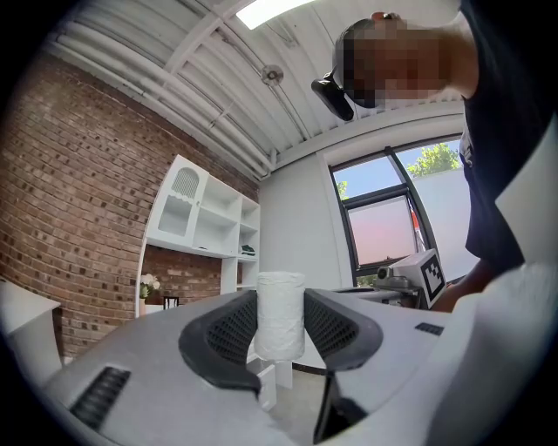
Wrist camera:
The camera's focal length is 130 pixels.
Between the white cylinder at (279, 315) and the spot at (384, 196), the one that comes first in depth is the white cylinder at (279, 315).
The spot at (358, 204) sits 1.54 meters from the camera.
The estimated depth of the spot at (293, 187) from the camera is 1.84 meters.
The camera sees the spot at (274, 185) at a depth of 2.06 meters.
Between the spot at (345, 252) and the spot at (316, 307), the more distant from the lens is the spot at (345, 252).
